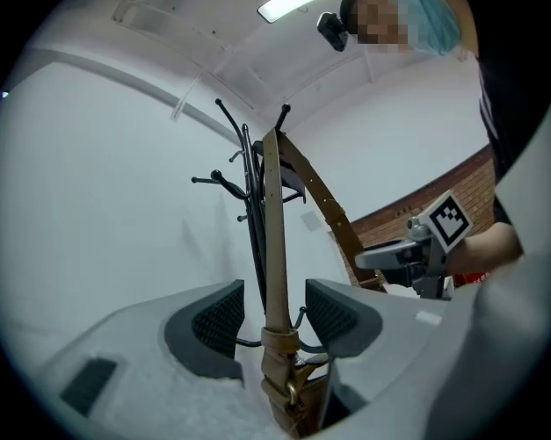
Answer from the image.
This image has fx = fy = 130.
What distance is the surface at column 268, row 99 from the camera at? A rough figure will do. It's about 1.46 meters away.
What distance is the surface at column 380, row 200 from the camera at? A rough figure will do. It's about 1.11 meters away.
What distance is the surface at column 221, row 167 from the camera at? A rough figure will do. It's about 0.71 meters away.
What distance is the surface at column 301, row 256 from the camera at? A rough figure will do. It's about 1.05 meters away.
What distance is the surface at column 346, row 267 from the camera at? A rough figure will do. It's about 1.31 meters away.
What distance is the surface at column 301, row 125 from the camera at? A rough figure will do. It's about 1.82 meters away.
